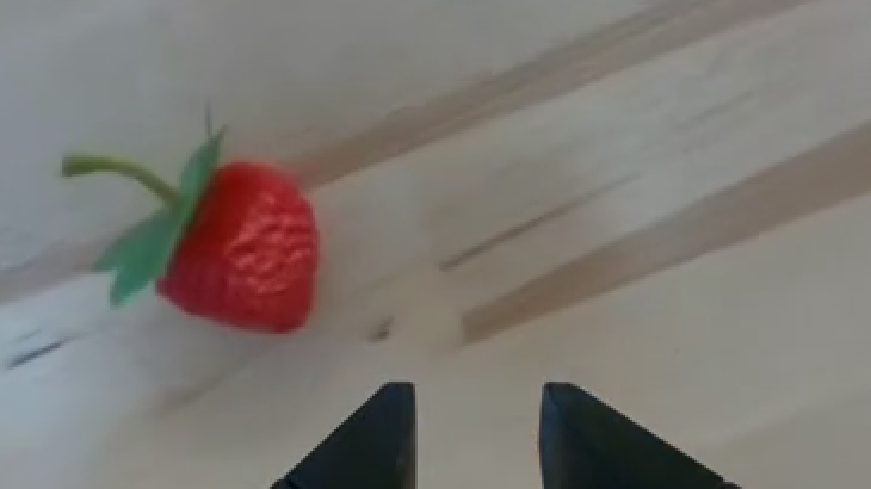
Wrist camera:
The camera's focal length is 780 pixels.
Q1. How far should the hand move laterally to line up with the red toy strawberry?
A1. 2 inches to the left

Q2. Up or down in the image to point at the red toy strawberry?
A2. Up

